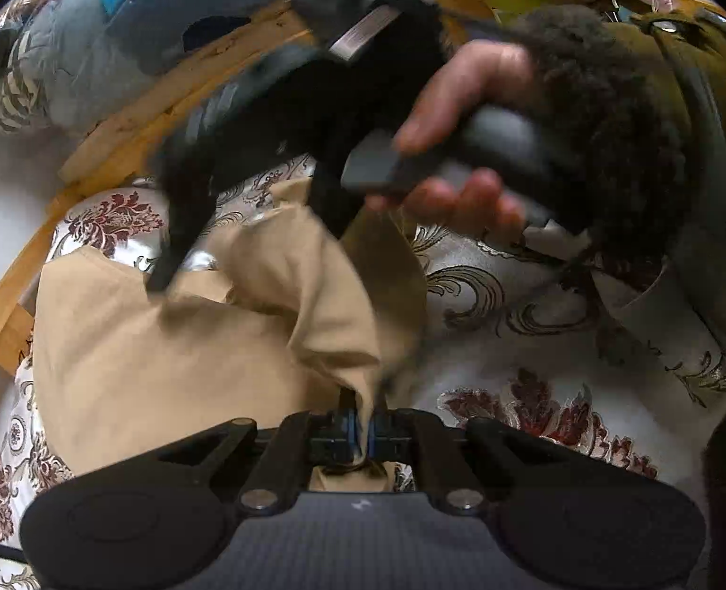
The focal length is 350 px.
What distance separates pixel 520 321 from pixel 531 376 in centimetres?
4.1

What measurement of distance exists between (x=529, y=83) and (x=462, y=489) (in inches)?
5.82

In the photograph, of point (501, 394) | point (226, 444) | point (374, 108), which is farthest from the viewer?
point (501, 394)

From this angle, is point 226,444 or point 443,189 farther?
point 443,189

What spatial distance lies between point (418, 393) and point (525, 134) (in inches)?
6.11

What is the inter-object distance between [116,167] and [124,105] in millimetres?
126

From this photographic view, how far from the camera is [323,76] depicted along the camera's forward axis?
0.118 meters

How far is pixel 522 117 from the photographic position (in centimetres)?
12.3

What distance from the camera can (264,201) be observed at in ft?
1.239

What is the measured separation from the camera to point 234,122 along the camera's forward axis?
0.115m

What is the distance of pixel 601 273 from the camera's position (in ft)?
0.678

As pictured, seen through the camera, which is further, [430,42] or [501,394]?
[501,394]

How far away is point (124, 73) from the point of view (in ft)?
1.096

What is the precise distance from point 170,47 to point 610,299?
55.8 cm

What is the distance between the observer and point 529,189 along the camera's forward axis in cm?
12.7

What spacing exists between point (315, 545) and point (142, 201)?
23.38 inches

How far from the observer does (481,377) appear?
0.650 feet

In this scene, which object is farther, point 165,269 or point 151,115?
point 151,115

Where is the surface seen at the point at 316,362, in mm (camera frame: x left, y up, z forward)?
(18, -26, 133)

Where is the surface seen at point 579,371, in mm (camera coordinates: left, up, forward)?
(-130, -45, 177)

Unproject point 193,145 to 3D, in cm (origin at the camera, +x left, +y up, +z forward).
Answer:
(6.4, 5.7, 11.2)

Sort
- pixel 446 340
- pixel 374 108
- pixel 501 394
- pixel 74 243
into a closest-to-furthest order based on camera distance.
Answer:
pixel 374 108 → pixel 501 394 → pixel 446 340 → pixel 74 243

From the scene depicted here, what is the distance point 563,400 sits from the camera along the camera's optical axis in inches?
6.72
